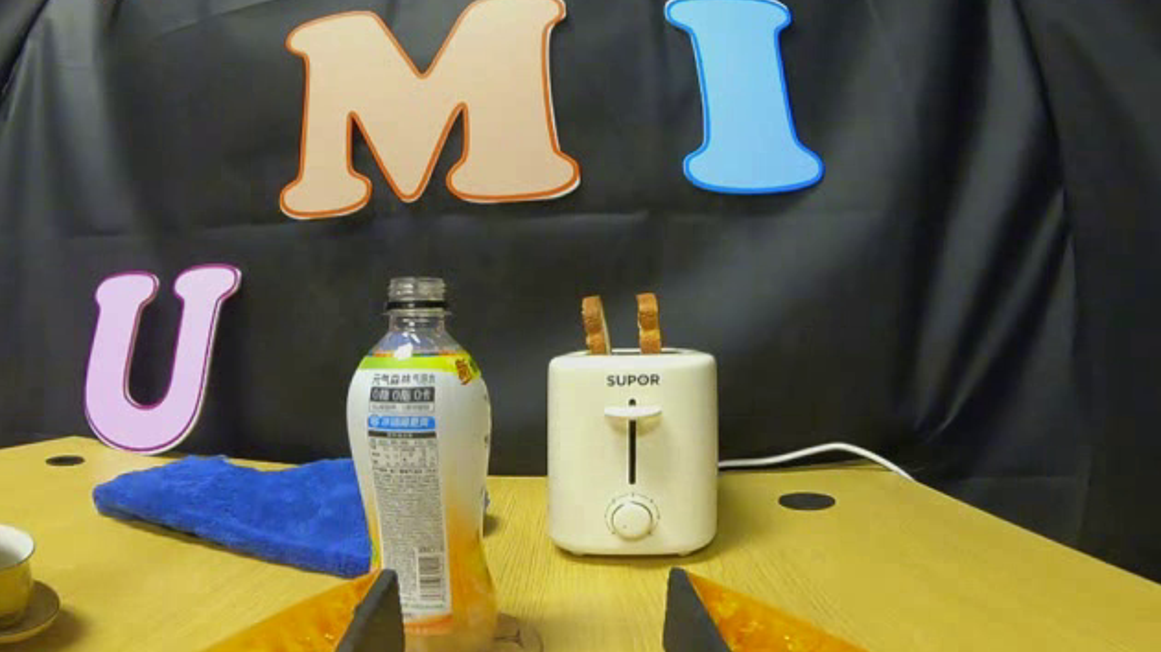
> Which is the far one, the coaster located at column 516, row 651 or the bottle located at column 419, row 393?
coaster
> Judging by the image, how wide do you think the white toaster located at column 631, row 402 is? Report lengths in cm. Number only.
12.1
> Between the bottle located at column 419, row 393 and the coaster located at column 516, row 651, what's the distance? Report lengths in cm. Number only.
17.7
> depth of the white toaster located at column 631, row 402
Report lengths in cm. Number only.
39.9
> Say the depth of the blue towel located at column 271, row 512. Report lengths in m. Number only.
0.416
